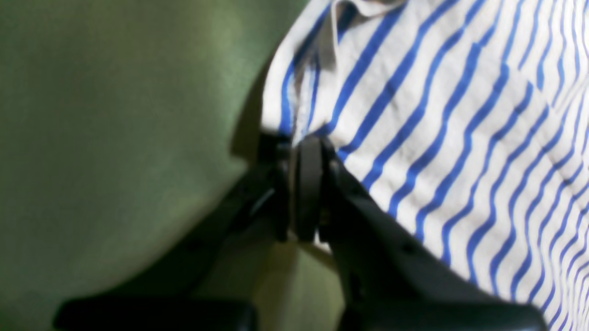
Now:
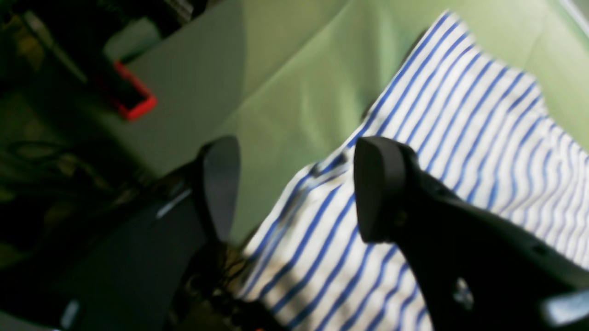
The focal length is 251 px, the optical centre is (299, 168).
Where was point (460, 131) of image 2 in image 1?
[456, 71]
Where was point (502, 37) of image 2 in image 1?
out of view
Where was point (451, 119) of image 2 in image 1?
[442, 47]
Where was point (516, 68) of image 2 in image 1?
out of view
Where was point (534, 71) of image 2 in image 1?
out of view
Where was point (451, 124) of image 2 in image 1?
[442, 58]
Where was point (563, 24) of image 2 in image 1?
out of view
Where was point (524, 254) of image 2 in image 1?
on the gripper
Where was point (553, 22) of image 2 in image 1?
out of view
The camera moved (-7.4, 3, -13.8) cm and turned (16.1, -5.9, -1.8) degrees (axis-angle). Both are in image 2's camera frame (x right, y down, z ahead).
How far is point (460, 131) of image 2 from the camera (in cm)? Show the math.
In image 1: (456, 71)
Lens distortion: small
Corrected for the turn = (456, 71) rotated by (-16.1, 5.9, 1.8) degrees = (485, 147)
Parallax in x = 485 - 460 = 25 px
Pixels from centre = 485 - 299 = 186 px
Depth = (focal length × move right - pixels from centre × move ahead) / parallax = (251 × (-7.4) - 186 × (-13.8)) / 25 = (-1857.4 - (-2566.8)) / 25 = 709.4 / 25 = 28.4 cm
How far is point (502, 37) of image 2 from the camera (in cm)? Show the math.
In image 1: out of view, so can't triangulate
Depth by eye ≈ 35.9 cm
